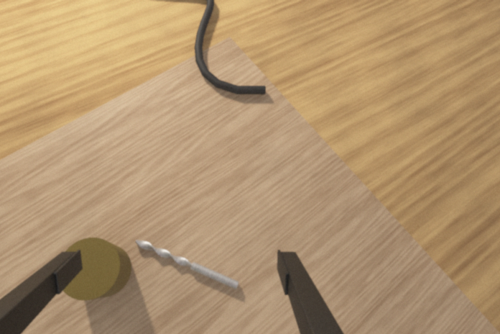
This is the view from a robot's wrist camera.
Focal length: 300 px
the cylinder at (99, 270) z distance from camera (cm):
15.8
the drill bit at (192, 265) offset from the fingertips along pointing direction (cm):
7.9
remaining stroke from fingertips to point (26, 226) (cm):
8.6
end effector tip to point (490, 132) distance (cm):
29.1
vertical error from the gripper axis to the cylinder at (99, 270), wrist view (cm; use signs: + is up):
-3.3
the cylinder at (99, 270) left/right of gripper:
left
